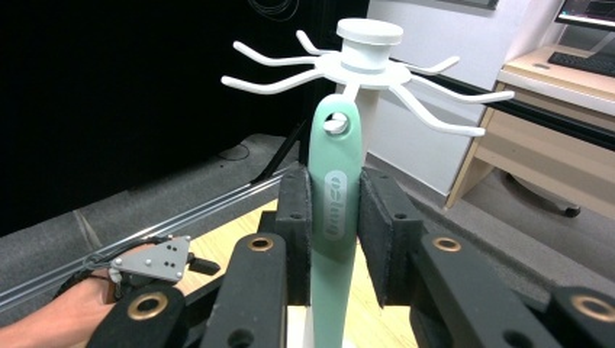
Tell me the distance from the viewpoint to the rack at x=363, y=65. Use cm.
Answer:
12.7 centimeters
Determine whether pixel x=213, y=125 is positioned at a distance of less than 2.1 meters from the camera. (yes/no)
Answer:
yes
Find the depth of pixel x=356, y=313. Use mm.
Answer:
481 millimeters
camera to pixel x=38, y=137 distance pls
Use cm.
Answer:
104.7 centimeters
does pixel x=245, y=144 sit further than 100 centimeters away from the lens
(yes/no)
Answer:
yes
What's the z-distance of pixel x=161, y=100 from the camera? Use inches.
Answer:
50.9 inches
